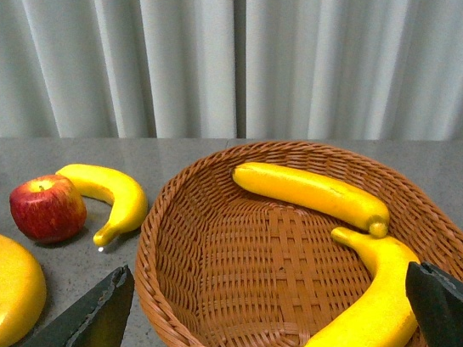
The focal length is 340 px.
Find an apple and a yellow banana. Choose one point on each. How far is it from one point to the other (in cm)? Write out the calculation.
Apple: at (47, 204), depth ≈ 34.6 cm
Yellow banana: at (325, 194), depth ≈ 37.1 cm
Gap in the image plane ≈ 29.2 cm
Depth gap = 37.1 - 34.6 = 2.5 cm
Total distance = sqrt(gap in the image plane^2 + depth gap^2) = sqrt(29.2^2 + 2.5^2) = 29.3 cm
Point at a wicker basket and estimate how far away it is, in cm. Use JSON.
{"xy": [242, 272], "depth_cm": 31.5}
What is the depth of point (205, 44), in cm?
58.8
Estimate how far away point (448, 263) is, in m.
0.27
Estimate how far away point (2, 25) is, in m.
0.58
